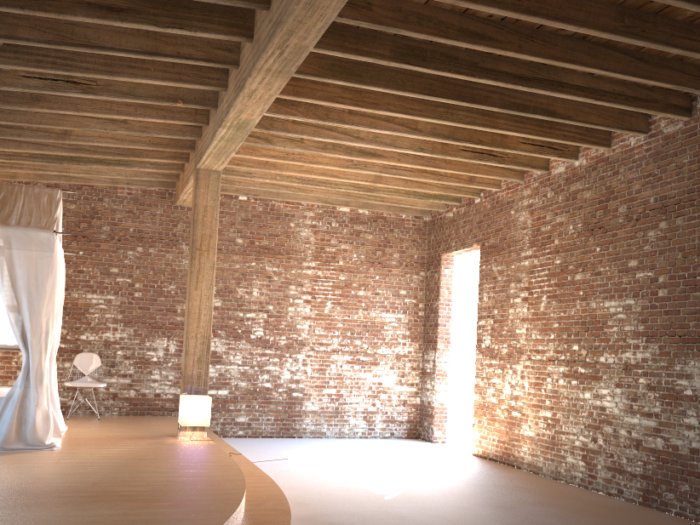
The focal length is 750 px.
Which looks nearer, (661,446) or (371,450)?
(661,446)

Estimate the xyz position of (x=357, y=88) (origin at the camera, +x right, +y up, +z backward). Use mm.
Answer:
(64, 1659, -7298)

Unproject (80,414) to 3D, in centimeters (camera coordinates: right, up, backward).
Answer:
(-381, -216, -1062)

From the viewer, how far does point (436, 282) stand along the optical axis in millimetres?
12103

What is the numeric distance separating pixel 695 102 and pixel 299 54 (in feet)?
13.0

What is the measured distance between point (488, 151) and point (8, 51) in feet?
17.1

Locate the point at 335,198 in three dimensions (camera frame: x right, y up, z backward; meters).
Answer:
(-0.22, 0.96, -11.53)

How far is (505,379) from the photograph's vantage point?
978cm

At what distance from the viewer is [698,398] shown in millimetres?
6592

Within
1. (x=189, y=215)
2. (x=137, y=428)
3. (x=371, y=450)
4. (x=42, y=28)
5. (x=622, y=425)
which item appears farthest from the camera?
(x=189, y=215)

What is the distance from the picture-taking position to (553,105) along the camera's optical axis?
23.9 ft

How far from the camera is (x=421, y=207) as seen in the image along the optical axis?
11.9m

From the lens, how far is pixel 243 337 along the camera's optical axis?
37.6 ft

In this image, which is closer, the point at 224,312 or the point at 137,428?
the point at 137,428

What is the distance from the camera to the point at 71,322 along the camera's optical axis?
1071cm

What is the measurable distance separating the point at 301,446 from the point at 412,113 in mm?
5318

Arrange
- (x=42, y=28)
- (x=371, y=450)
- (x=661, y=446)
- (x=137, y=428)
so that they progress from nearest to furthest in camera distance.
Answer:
(x=42, y=28)
(x=661, y=446)
(x=137, y=428)
(x=371, y=450)

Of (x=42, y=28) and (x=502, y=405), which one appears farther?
(x=502, y=405)

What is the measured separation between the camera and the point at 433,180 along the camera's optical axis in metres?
10.1

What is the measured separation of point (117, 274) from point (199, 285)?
9.11ft

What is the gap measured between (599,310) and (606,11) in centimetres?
362

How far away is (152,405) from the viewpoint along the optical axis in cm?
1094

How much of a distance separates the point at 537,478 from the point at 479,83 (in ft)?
14.9
